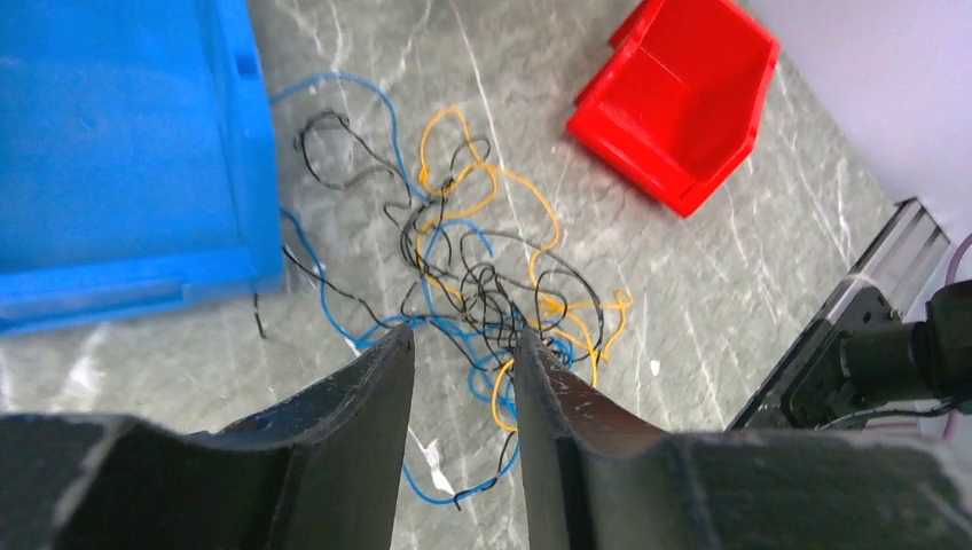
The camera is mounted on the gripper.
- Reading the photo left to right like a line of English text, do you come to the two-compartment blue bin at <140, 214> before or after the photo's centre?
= before
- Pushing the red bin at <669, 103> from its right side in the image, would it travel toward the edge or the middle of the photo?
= the middle
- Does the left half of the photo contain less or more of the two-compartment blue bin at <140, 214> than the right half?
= more
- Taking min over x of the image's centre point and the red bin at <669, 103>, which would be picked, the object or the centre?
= the centre
